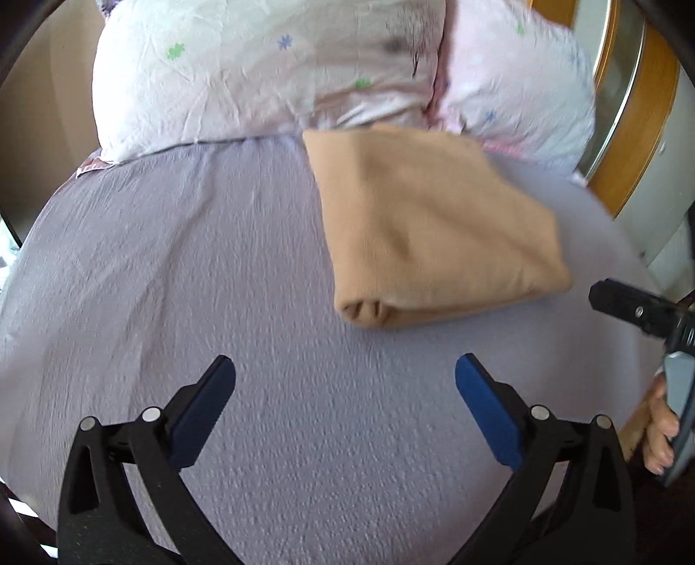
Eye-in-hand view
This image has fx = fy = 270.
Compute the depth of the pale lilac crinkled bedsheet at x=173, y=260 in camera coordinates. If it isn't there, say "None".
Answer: 16.9 centimetres from the camera.
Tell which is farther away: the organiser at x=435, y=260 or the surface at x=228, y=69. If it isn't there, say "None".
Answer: None
